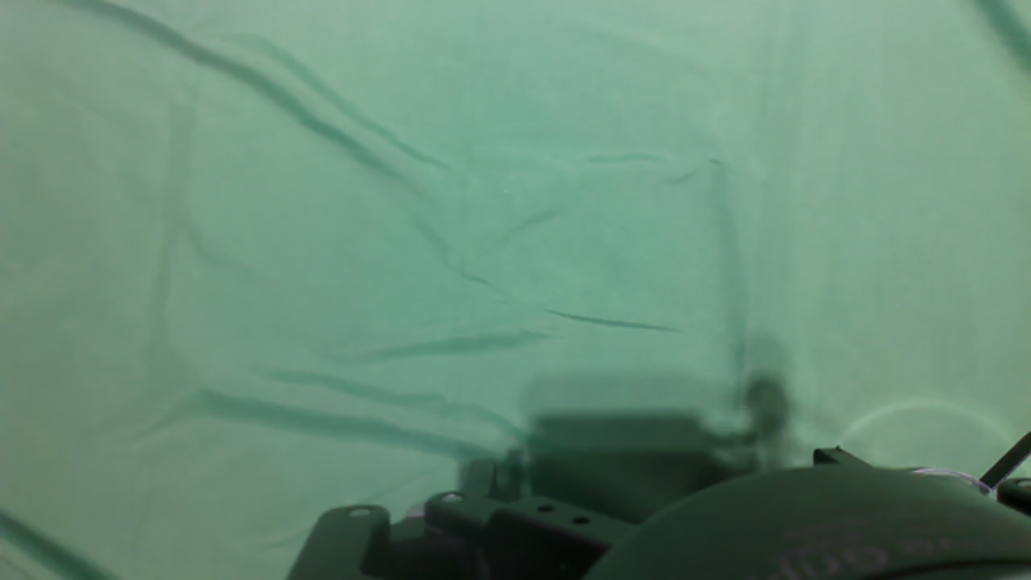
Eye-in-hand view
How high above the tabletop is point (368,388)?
0.0 centimeters
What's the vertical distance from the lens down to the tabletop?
42.3 centimeters
